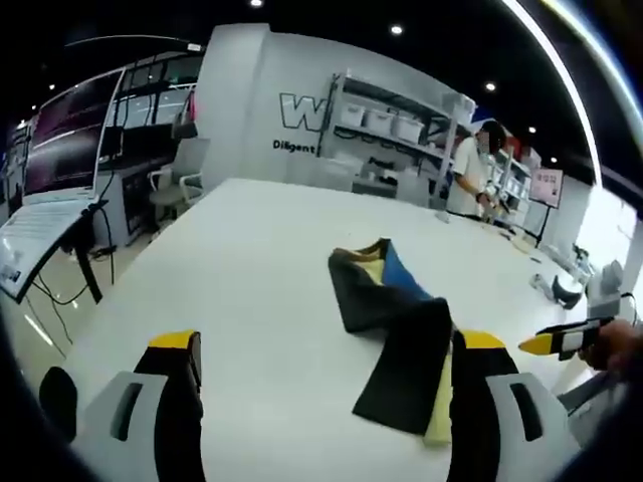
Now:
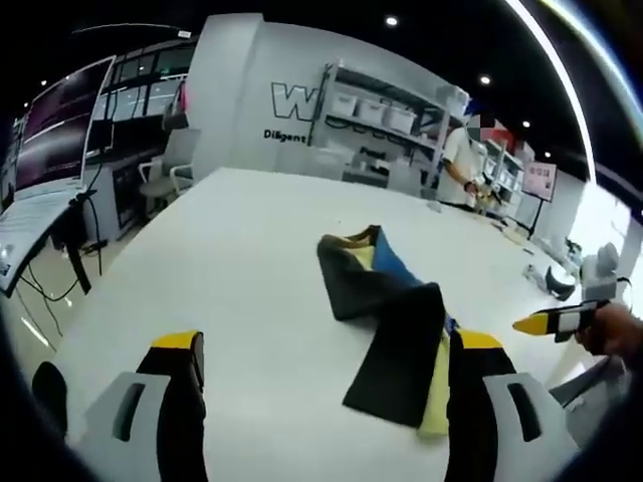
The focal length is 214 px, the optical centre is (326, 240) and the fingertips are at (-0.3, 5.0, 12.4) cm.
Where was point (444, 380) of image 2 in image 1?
[448, 386]
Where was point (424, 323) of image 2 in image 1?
[432, 337]
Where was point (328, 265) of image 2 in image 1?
[338, 279]
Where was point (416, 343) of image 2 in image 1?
[424, 357]
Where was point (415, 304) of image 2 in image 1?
[423, 318]
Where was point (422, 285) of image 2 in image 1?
[430, 300]
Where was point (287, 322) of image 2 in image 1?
[299, 334]
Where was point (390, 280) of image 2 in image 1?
[400, 294]
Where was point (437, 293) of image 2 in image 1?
[445, 307]
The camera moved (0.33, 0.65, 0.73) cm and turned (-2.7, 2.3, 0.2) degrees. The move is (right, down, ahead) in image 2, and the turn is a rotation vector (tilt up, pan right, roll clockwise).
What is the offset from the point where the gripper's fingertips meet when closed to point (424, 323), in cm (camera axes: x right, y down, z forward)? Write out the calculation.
Same point in image 1: (432, 337)
Lens distortion: too large to triangulate
Estimated depth ≈ 22.9 cm
Right of the camera ≈ 12.1 cm
Down from the camera ≈ 10.3 cm
Offset = (right, down, depth) − fingertips = (12.1, 10.3, 22.9) − (-0.3, 5.0, 12.4) = (12.4, 5.3, 10.5) cm
Between the fingers? no
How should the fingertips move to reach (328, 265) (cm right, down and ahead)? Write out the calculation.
Same point in image 1: (338, 279)
Lens distortion: small
With the camera's turn undone = (338, 279) rotated by (2.7, -2.3, -0.2) degrees = (329, 269)
Disparity in y = 269 − 265 = 4 px, too small to triangulate
Estimated depth ≈ 37.2 cm
Right of the camera = (x − centre x) × depth ÷ focal length = (328 − 326) × 37.2 ÷ 214 = 0.3 cm
Down from the camera = (y − centre y) × depth ÷ focal length = (265 − 240) × 37.2 ÷ 214 = 4.3 cm
Offset = (right, down, depth) − fingertips = (0.3, 4.3, 37.2) − (-0.3, 5.0, 12.4) = (0.6, -0.7, 24.8) cm
Between the fingers? no
